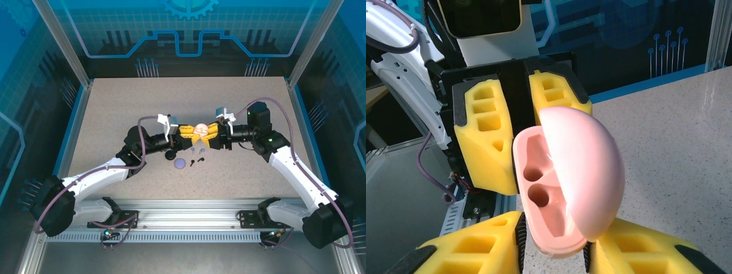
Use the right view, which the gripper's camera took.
What depth does the camera see the spot at pixel (x=686, y=179) at (inches)? Round it. -> 17 inches
If I'm looking through this camera, how far away is the spot at pixel (x=439, y=146) (inches)? Round it. -> 18 inches
Distance between the spot at pixel (x=439, y=146) and the spot at pixel (x=512, y=221) please
I need it in inches. Round it. -> 17 inches
Of the spot at pixel (x=396, y=232) and the open pink charging case @ (x=566, y=171), which sits deeper in the scene? -> the spot at pixel (x=396, y=232)
2.1 inches: is the spot at pixel (x=512, y=221) farther than that from the camera? -> yep
